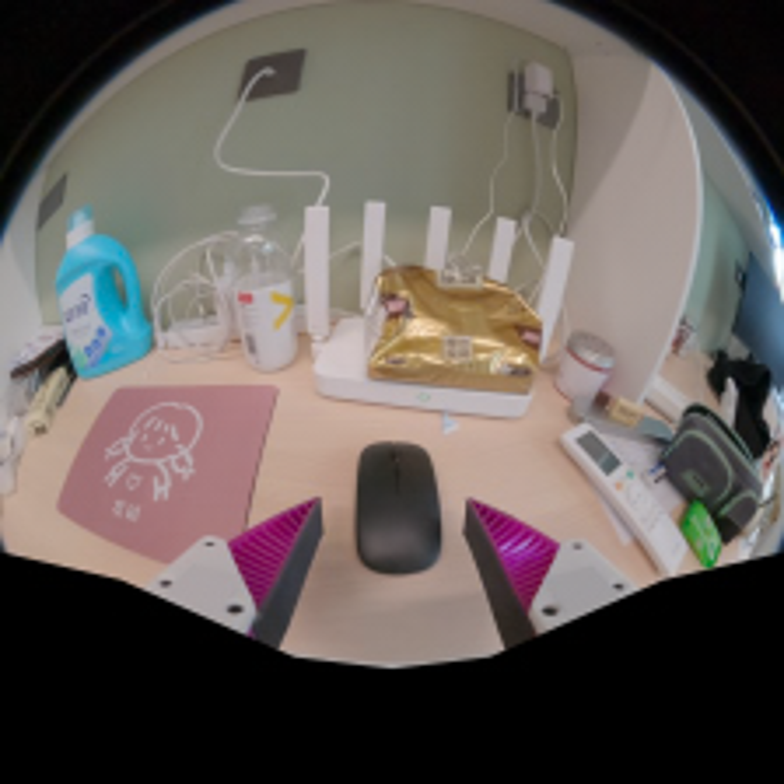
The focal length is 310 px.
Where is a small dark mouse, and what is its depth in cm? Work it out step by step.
Pixel: (397, 509)
Edge pixels: (358, 507), (439, 507)
Size in pixels = 439 − 358 = 81 px
True size ≈ 5.2 cm
Distance = focal length × true size / size in pixels = 310 × 5.2 / 81 = 19.9 cm
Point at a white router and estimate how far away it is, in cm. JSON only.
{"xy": [341, 358], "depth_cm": 30.8}
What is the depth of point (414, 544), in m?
0.170
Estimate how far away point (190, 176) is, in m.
0.275
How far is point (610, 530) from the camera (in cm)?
19.2
